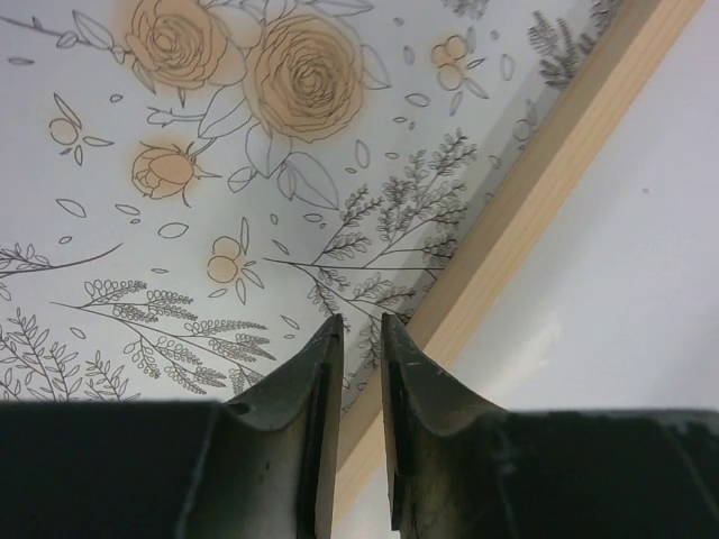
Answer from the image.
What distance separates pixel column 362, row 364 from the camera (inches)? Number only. 7
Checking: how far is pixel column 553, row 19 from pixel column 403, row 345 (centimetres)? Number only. 13
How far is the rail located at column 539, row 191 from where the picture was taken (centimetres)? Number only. 16
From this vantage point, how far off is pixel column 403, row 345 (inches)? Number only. 5
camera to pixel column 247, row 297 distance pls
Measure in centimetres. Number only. 17
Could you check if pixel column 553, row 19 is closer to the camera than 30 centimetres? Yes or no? yes
